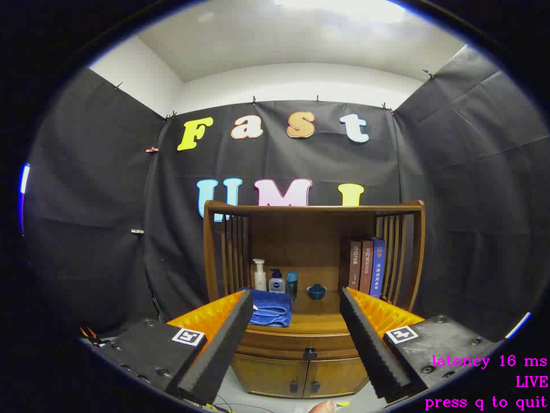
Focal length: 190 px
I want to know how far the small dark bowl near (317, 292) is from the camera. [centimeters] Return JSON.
{"value_cm": 59.6}
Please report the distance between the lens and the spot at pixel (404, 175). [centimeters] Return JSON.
{"value_cm": 97.3}
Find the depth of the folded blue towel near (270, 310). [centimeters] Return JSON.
{"value_cm": 45.3}
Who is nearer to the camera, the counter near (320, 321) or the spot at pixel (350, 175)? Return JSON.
{"value": "counter near (320, 321)"}
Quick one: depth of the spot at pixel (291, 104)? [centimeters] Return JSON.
{"value_cm": 122.3}
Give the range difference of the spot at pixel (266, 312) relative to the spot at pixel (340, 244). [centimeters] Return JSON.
{"value_cm": -26.1}
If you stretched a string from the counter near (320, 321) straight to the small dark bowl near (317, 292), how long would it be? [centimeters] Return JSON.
{"value_cm": 16.0}
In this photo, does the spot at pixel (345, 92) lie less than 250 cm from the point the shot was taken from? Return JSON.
{"value": true}
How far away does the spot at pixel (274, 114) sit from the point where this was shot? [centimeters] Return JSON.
{"value_cm": 121.1}
